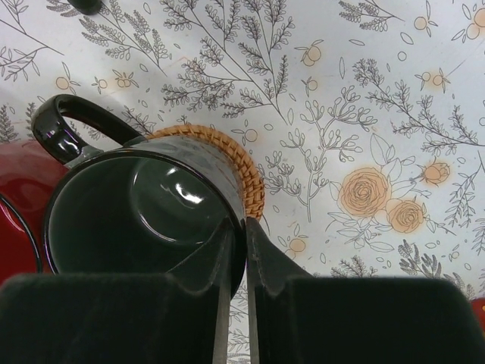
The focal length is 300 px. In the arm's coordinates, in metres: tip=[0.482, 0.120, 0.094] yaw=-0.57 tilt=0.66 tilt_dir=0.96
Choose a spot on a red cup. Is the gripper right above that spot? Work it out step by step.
Red cup: pixel (31, 174)
Going straight down, the gripper lands at: (240, 223)
Gap right in the image ≈ -0.104 m
Gap up in the image ≈ 0.025 m
Image right, in the arm's axes = (cos(yaw), sin(yaw)) = (cos(-0.57), sin(-0.57)) = (0.842, -0.540)
Image up, in the arm's axes = (-sin(yaw), cos(yaw)) = (0.540, 0.842)
Move = gap right * image right + gap up * image up = -0.104 * (0.842, -0.540) + 0.025 * (0.540, 0.842) = (-0.074, 0.077) m
Goal = tip + move = (0.482, 0.120) + (-0.074, 0.077) = (0.408, 0.197) m
Length of the move = sqrt((-0.074)^2 + 0.077^2) = 0.107 m
Lined up (within 0.02 m)? 0.107 >= 0.02, so no
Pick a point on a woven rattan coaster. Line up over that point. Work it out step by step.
Woven rattan coaster: pixel (253, 186)
Going straight down, the gripper lands at: (240, 223)
Gap right in the image ≈ 0.011 m
Gap up in the image ≈ 0.003 m
Image right, in the arm's axes = (cos(yaw), sin(yaw)) = (cos(-0.57), sin(-0.57)) = (0.842, -0.540)
Image up, in the arm's axes = (-sin(yaw), cos(yaw)) = (0.540, 0.842)
Move = gap right * image right + gap up * image up = 0.011 * (0.842, -0.540) + 0.003 * (0.540, 0.842) = (0.011, -0.003) m
Goal = tip + move = (0.482, 0.120) + (0.011, -0.003) = (0.493, 0.117) m
Length of the move = sqrt(0.011^2 + (-0.003)^2) = 0.011 m
Already lined up (within 0.02 m)? 0.011 < 0.02, so yes
